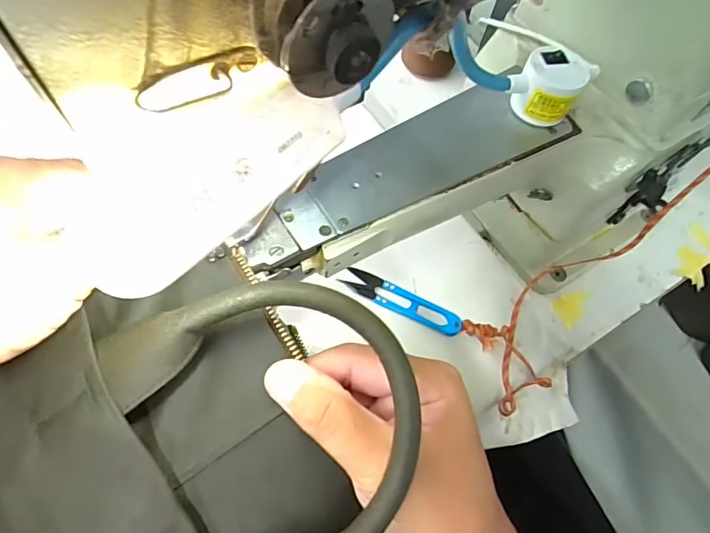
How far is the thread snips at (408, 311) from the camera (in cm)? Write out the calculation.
Edges: (346, 269), (462, 325)
Actual size: about 10.2 cm
Apparent size = sqrt((462 - 346)^2 + (325 - 269)^2) = 129 px
Focal length: about 470 px
Distance from the camera = focal length * actual size / apparent size = 470 * 10.2 / 129 = 37.2 cm
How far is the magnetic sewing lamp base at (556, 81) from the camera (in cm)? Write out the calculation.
Edges: (571, 51), (521, 119)
Actual size: about 5.1 cm
Apparent size = sqrt((571 - 521)^2 + (119 - 51)^2) = 84 px
Distance from the camera = focal length * actual size / apparent size = 470 * 5.1 / 84 = 28.5 cm
